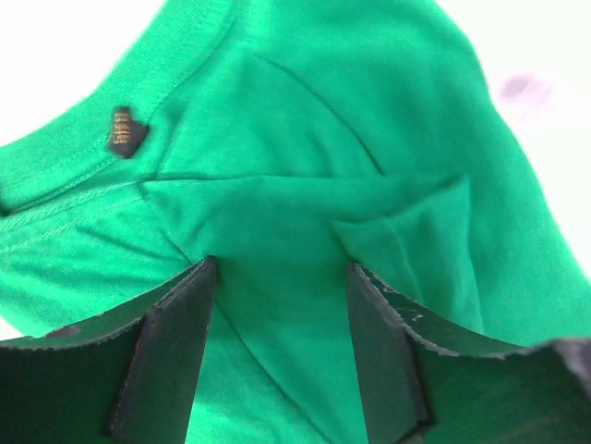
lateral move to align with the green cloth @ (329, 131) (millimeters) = right by 19
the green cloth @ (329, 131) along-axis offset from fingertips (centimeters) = 3.3
